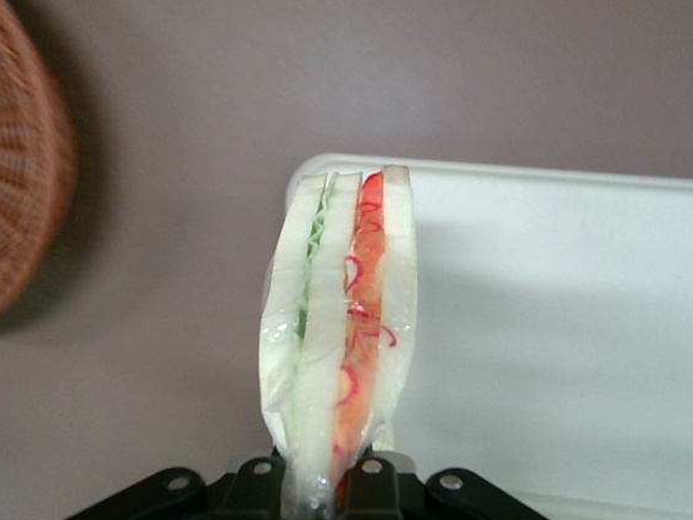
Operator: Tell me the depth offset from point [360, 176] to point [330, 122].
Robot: 138 millimetres farther.
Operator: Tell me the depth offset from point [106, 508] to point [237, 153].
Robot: 251 millimetres farther.
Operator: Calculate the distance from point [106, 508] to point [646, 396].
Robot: Straight line: 357 millimetres.
